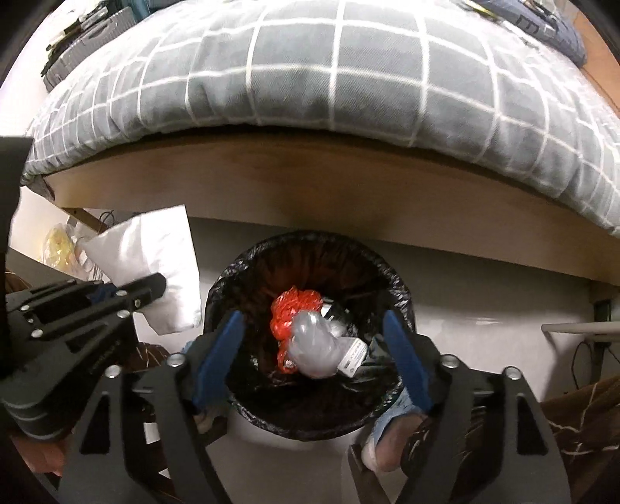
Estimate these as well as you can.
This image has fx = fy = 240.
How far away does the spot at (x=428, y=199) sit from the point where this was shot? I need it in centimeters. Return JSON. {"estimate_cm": 21.2}
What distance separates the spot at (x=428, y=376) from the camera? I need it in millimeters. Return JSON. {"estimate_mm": 68}
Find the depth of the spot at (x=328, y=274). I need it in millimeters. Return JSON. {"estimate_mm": 401}
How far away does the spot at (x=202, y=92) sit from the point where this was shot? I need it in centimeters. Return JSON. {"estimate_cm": 11.5}
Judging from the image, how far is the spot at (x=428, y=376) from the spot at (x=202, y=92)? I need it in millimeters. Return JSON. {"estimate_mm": 189}
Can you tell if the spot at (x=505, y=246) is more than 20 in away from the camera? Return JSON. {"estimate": false}
